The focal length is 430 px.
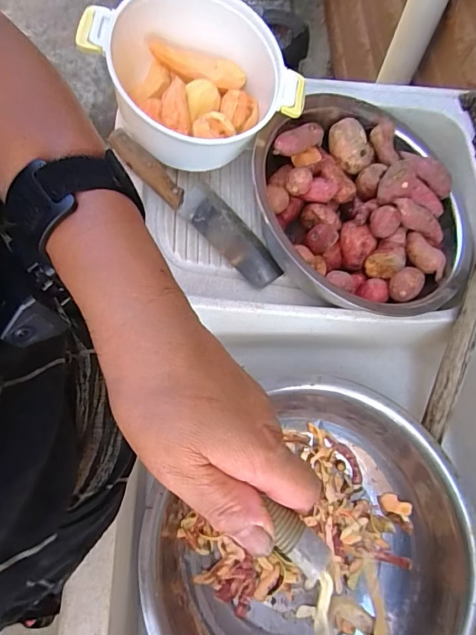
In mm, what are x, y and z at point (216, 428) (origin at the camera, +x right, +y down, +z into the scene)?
(-9, 46, 178)

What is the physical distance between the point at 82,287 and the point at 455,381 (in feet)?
1.801

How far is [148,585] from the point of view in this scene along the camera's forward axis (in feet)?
1.558

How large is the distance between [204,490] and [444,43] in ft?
3.395

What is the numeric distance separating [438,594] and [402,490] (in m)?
0.129

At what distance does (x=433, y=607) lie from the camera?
555 mm

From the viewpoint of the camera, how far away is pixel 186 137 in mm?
492

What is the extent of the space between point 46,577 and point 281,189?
49.9 cm

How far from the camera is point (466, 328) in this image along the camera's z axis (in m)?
0.574

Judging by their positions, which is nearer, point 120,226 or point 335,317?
point 120,226

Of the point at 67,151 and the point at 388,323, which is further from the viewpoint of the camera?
the point at 388,323

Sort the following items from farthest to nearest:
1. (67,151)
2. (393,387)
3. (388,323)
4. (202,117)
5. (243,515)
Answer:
(393,387) > (388,323) > (202,117) > (67,151) > (243,515)

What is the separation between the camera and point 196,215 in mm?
590

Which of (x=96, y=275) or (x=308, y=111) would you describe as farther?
(x=308, y=111)

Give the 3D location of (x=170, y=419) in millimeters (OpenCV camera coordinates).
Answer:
(-27, 42, 175)

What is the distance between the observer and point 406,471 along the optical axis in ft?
2.004

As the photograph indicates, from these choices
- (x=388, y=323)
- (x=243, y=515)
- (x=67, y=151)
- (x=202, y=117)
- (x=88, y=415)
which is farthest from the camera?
(x=388, y=323)

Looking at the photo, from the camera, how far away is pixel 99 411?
0.299 m

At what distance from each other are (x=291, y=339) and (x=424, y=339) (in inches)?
8.69

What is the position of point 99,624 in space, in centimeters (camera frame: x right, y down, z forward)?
(-12.6, 27.9, 39.0)

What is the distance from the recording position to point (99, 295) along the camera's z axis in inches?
7.33

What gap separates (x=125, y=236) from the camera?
0.645 feet

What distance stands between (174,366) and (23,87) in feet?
0.531
